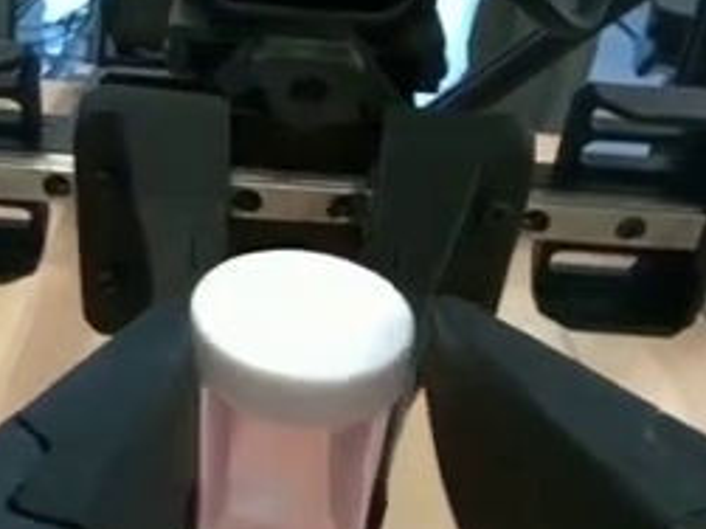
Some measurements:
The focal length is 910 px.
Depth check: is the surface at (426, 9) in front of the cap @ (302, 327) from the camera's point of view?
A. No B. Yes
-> A
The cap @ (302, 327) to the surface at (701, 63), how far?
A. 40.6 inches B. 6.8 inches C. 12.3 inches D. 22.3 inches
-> D
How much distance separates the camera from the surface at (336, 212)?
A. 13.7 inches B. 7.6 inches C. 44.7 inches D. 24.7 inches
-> B
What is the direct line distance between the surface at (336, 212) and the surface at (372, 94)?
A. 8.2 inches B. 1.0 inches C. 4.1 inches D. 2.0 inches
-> B
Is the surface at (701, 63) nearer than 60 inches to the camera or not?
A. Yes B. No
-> A
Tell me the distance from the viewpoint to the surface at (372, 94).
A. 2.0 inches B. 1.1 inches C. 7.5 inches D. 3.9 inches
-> C
